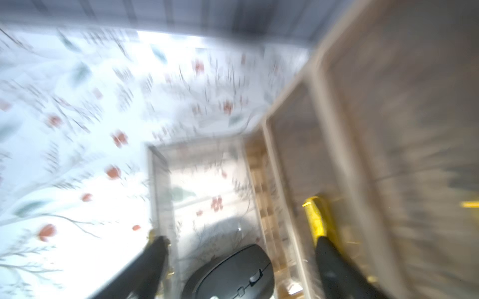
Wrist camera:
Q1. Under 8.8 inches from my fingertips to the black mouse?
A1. Yes

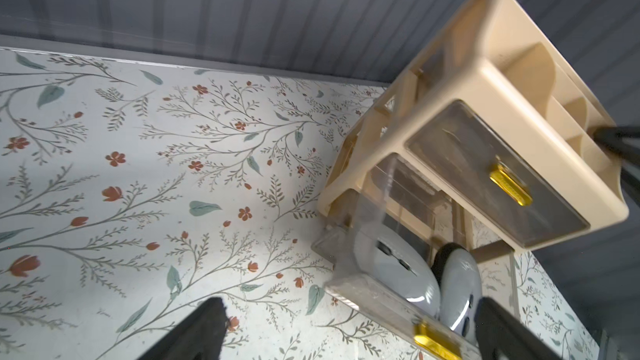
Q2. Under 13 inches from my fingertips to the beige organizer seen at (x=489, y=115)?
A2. Yes

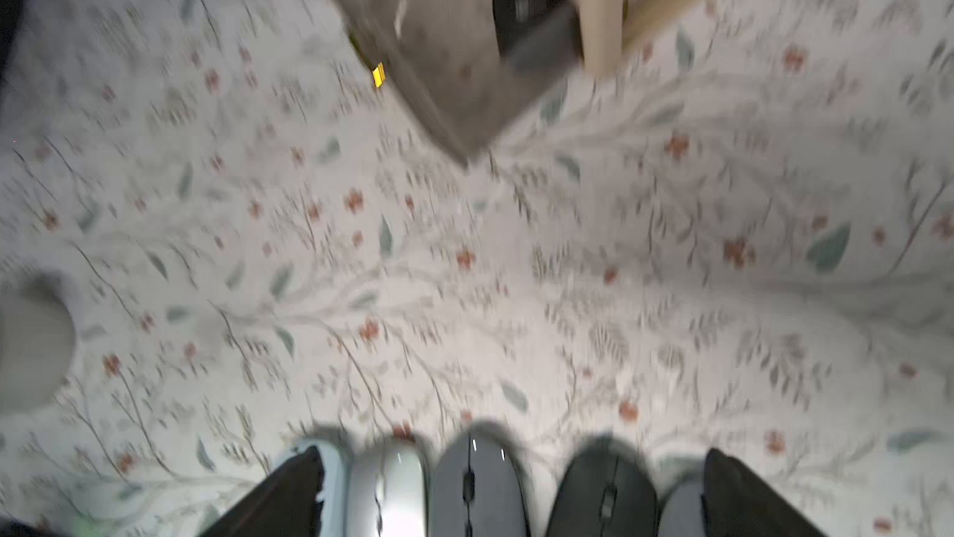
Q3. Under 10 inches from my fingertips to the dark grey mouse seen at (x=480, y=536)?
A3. Yes

